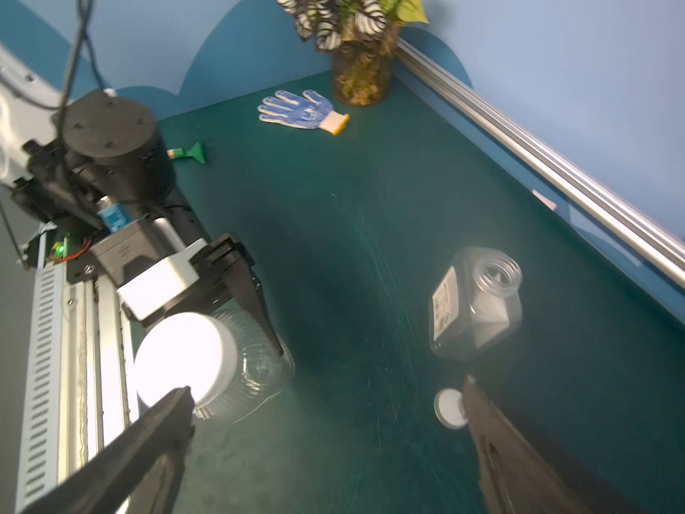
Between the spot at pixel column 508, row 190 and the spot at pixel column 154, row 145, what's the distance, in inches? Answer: 23.5 in.
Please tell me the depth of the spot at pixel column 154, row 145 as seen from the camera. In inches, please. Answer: 8.8 in.
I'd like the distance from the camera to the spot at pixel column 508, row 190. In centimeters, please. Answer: 57.9 cm.
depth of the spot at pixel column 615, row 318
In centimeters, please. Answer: 45.2 cm.
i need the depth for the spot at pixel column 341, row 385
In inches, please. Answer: 15.3 in.
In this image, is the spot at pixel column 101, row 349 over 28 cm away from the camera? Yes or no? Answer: Yes.
